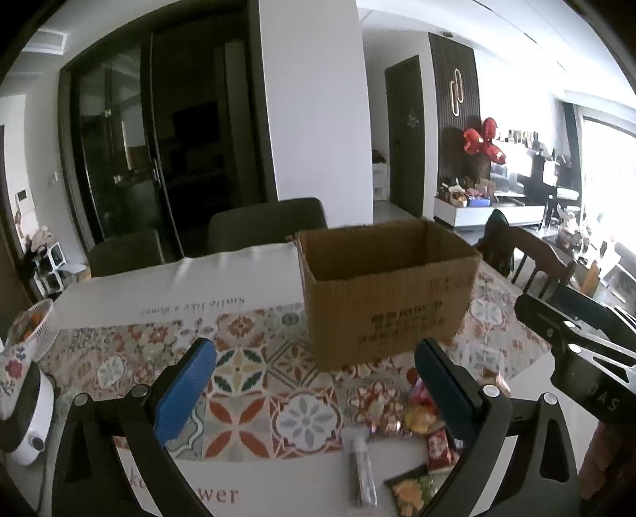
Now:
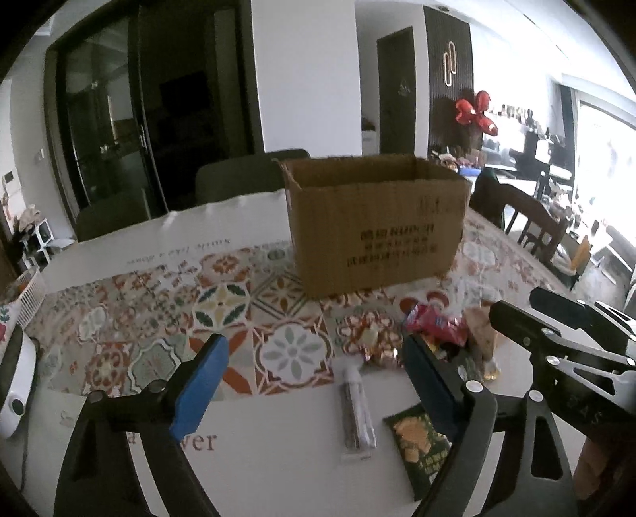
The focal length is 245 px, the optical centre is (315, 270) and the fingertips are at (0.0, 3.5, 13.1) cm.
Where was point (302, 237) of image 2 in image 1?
[315, 321]
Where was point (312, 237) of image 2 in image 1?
[325, 324]
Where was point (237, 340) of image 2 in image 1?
[255, 407]
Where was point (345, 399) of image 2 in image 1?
[352, 465]
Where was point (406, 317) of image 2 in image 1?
[411, 388]
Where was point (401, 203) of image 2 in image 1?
[411, 287]
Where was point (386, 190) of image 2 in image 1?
[397, 278]
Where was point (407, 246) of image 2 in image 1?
[415, 322]
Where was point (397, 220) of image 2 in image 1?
[406, 302]
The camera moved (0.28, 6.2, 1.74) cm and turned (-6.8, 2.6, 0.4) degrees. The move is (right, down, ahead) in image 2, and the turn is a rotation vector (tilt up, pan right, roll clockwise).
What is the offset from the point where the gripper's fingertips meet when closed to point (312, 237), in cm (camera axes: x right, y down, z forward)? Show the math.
Match in image 1: (325, 324)
Lens distortion: small
Corrected for the turn = (325, 324) rotated by (6.8, -2.6, -0.4) degrees = (314, 294)
Shift in y = 294 - 237 = 57 px
Pixels from centre = 294 - 270 = 24 px
Depth = (focal length * move down - pixels from centre * move ahead) / shift = (245 * 6.2 - 24 * 1.74) / 57 = (1519 - 41.76) / 57 = 1477.24 / 57 = 25.9 cm
Right of the camera = (x - centre x) * depth / focal length = (312 - 315) * 25.9 / 245 = -0.3 cm
Down from the camera = (y - centre y) * depth / focal length = (237 - 270) * 25.9 / 245 = -3.5 cm
Offset = (right, down, depth) - fingertips = (-0.3, -3.5, 25.9) - (0.0, 3.5, 13.1) = (-0.3, -7.0, 12.8) cm
If I closed now, would that point be between the fingertips? no
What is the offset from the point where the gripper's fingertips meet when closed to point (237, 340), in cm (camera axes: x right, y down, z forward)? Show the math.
Match in image 1: (255, 407)
Lens distortion: too large to triangulate
Depth ~ 27.6 cm
Right of the camera ~ -9.3 cm
Down from the camera ~ 8.4 cm
Offset = (right, down, depth) - fingertips = (-9.3, 8.4, 27.6) - (0.0, 3.5, 13.1) = (-9.3, 4.9, 14.5) cm
If I closed now, would that point be between the fingertips? no
